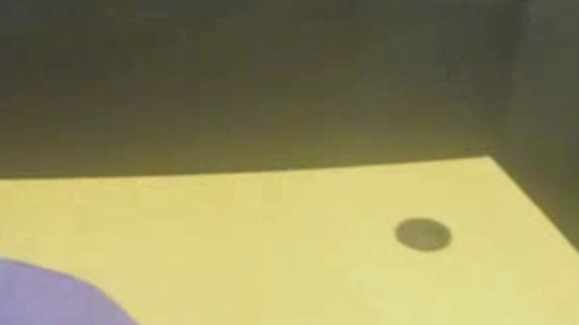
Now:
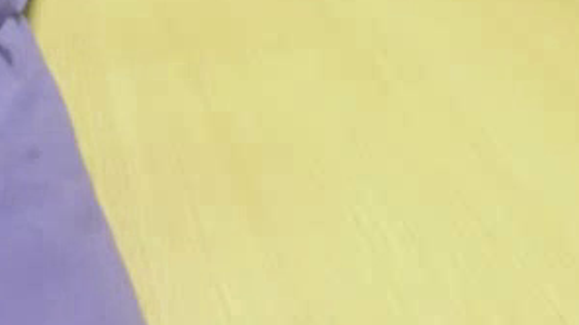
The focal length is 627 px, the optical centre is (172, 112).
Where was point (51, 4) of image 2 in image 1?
out of view
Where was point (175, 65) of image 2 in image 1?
out of view
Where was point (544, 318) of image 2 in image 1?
out of view
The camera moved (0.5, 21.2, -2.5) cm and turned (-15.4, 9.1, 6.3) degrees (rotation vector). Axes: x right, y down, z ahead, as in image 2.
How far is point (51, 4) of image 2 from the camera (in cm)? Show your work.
In image 1: out of view, so can't triangulate
Estimated depth ≈ 38.8 cm
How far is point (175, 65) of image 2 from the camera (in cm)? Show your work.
In image 1: out of view, so can't triangulate
Estimated depth ≈ 32.5 cm
